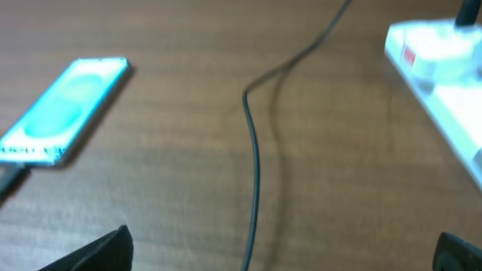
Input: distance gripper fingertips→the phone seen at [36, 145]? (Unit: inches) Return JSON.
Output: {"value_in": 10.4}
